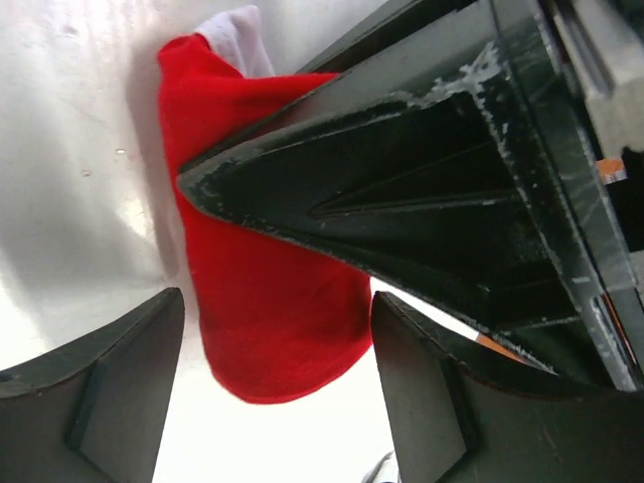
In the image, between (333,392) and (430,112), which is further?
(333,392)

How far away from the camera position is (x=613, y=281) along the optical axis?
0.078 metres

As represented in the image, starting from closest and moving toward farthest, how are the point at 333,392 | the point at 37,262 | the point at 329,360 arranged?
the point at 37,262
the point at 329,360
the point at 333,392

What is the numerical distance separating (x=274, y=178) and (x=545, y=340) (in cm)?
7.2

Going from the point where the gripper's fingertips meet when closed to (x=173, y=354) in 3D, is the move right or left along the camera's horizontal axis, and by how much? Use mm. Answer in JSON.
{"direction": "left", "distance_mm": 29}

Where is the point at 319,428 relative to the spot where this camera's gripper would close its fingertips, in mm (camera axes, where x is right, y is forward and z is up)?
(14, 127, -100)

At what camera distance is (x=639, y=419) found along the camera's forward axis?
44 mm

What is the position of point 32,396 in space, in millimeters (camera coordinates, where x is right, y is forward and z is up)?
(-39, 55, -21)

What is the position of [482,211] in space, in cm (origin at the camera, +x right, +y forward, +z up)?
(3.2, 9.0, 0.6)

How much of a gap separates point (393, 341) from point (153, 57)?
0.324 feet

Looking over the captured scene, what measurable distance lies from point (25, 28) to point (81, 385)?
0.267ft

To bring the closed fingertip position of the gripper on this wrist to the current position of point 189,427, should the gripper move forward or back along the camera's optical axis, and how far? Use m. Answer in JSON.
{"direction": "forward", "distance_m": 0.053}

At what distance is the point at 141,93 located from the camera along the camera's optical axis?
0.376ft

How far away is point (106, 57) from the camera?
4.15 inches

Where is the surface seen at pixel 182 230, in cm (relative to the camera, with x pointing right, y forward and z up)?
(-4.7, 14.5, 0.4)

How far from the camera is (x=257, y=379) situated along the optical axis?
14.0cm

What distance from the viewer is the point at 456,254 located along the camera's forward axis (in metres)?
0.101

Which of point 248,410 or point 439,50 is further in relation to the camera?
point 248,410

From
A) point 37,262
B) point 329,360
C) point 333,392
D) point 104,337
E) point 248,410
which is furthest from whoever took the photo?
point 333,392

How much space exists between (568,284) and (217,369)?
0.343 feet

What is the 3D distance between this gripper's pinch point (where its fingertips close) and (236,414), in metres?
0.102

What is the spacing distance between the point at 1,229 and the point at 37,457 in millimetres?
79

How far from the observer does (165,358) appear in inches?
4.70

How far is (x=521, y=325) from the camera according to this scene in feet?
0.327

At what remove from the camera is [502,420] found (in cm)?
6.3

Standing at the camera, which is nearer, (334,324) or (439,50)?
(439,50)
